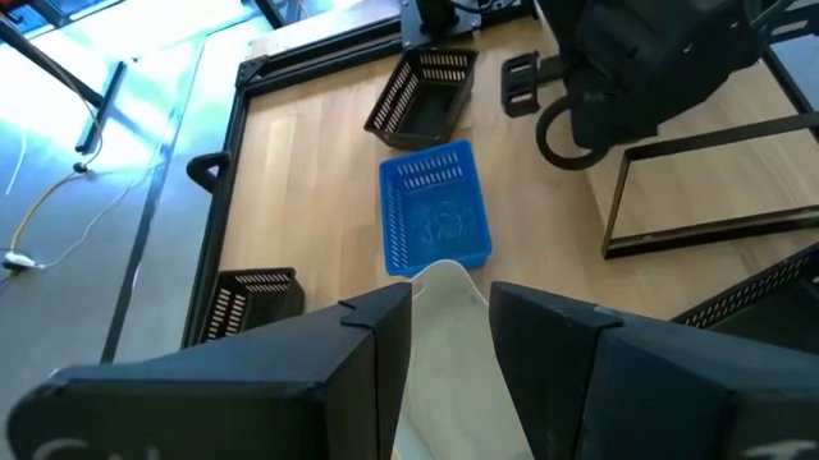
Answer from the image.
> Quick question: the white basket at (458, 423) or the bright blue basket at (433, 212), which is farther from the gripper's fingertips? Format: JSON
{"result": "bright blue basket"}
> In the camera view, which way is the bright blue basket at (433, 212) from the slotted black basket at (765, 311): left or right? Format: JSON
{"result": "left"}
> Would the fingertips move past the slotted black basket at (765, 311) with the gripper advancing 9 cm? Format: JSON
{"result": false}
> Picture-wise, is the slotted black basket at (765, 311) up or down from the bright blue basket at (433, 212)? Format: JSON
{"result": "down"}
